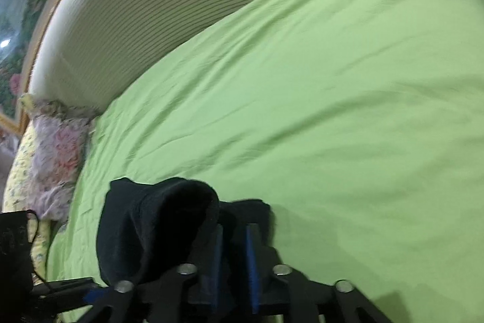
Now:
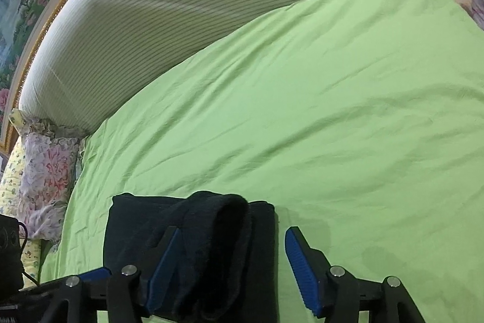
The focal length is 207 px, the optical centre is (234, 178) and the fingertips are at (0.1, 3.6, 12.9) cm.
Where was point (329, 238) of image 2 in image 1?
[330, 248]
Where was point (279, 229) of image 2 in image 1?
[275, 232]
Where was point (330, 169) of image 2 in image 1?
[342, 165]
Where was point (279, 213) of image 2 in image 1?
[277, 214]
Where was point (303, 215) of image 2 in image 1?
[304, 218]
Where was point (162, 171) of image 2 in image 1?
[163, 154]
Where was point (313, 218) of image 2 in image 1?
[315, 223]
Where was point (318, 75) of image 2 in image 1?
[336, 52]
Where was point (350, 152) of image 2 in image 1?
[367, 147]
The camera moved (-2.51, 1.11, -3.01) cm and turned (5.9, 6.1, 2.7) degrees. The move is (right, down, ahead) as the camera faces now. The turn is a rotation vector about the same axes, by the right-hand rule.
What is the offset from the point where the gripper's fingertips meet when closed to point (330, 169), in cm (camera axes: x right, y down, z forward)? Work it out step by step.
Match in image 1: (342, 165)
Lens distortion: large, but it has little effect on this depth
With the camera's turn undone = (342, 165) rotated by (-5.9, -6.1, -2.7) degrees = (315, 182)
Shift in x = 315 - 330 = -15 px
Pixels from centre = 315 - 234 = 81 px
Depth = (focal length * move right - pixels from centre * move ahead) / shift = (207 * (-2.51) - 81 * (-3.01)) / (-15) = (-519.57 - (-243.81)) / (-15) = -275.76 / (-15) = 18.4 cm
Right of the camera: about 9.2 cm
Down from the camera: about -0.8 cm
From the fingertips = (right, down, depth) - fingertips = (9.2, -0.8, 18.4) - (0.1, 3.6, 12.9) = (9.1, -4.4, 5.5) cm
Between the fingers? no
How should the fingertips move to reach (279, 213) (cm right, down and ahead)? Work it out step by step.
Match in image 1: (277, 214)
Lens distortion: small
With the camera's turn undone = (277, 214) rotated by (-5.9, -6.1, -2.7) degrees = (257, 234)
Shift in x = 257 - 279 = -22 px
Pixels from centre = 257 - 234 = 23 px
Depth = (focal length * move right - pixels from centre * move ahead) / shift = (207 * (-2.51) - 23 * (-3.01)) / (-22) = (-519.57 - (-69.23)) / (-22) = -450.34 / (-22) = 20.5 cm
Right of the camera: about 4.6 cm
Down from the camera: about 3.6 cm
From the fingertips = (right, down, depth) - fingertips = (4.6, 3.6, 20.5) - (0.1, 3.6, 12.9) = (4.5, 0.0, 7.6) cm
Between the fingers? no
